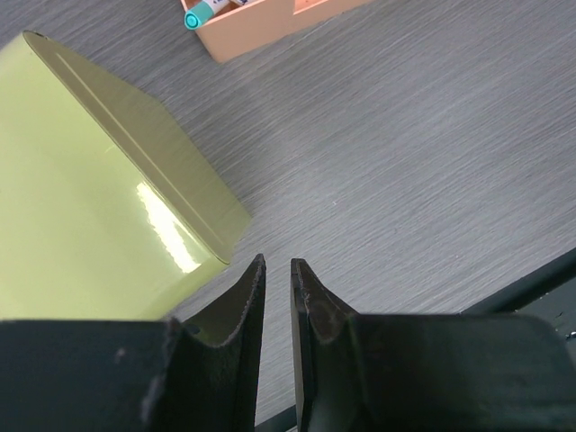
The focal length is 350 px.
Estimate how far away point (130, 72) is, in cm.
34.5
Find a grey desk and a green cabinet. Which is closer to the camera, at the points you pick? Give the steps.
Grey desk: at (423, 144), depth ≈ 35.9 cm
Green cabinet: at (81, 207), depth ≈ 17.0 cm
Comparison: 17.0 < 35.9
Answer: green cabinet
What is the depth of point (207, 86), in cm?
34.9
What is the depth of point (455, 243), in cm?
37.3
